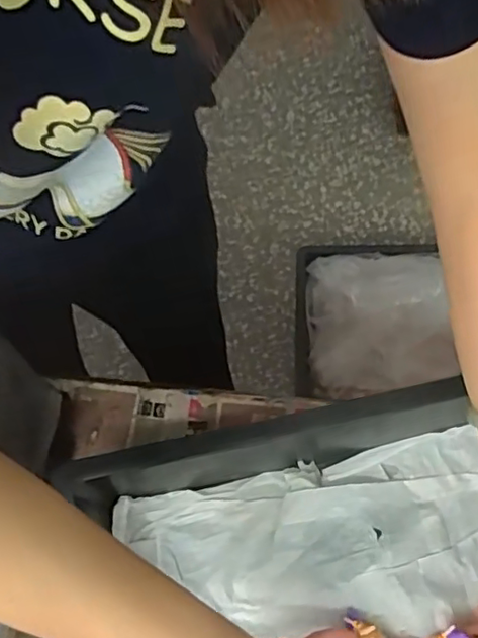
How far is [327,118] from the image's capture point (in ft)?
5.79

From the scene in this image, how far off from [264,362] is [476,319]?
109.0 cm

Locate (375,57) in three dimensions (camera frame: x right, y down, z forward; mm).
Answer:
(411, -706, 1907)

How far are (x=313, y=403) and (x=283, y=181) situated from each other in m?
1.20

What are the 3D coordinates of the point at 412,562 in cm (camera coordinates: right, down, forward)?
(13.7, 19.1, 42.2)

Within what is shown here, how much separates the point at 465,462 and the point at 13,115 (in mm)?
390

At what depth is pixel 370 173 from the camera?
165.4 centimetres

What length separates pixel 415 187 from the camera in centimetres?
163.0

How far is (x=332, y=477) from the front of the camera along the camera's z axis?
0.48 meters

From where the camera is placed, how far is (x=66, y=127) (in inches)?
10.05

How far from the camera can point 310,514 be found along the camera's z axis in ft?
1.47

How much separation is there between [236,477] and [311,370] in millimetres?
730

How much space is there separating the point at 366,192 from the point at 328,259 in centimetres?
44.3

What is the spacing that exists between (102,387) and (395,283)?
77.5 centimetres

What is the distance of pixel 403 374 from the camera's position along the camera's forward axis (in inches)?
46.43

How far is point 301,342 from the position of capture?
122.2 cm

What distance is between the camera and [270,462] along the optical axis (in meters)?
0.47

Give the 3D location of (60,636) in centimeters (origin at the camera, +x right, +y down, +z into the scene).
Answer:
(-8.6, 15.4, 26.9)
